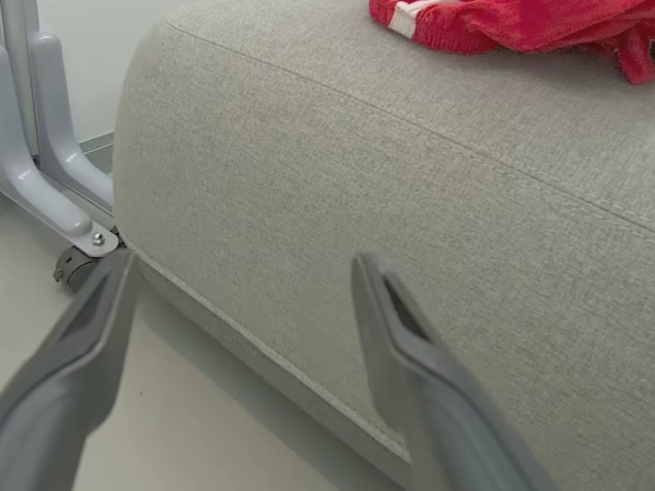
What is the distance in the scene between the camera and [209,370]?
1.810 feet

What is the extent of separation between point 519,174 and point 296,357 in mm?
207

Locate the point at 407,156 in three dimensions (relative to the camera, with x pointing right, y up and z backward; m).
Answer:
(0.046, 0.052, -0.329)

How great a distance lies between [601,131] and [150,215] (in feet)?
1.111

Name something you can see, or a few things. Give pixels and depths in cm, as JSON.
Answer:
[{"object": "seat", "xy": [459, 225], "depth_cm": 31.6}]

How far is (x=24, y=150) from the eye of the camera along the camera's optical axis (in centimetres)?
60.8

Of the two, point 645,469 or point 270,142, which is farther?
point 270,142

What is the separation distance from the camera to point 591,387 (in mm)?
302

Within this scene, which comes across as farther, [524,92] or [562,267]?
[524,92]

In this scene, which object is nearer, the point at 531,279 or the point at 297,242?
the point at 531,279

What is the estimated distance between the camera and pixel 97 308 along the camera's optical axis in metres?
0.084

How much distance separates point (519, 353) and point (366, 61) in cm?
20.3

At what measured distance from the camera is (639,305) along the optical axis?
0.288 metres

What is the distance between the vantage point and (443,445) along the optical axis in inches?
2.77

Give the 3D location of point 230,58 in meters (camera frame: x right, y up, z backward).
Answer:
(-0.071, 0.138, -0.386)

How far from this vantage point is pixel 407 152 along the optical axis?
330 millimetres

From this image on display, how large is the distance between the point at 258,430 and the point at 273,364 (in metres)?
0.102

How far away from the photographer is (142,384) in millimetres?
515
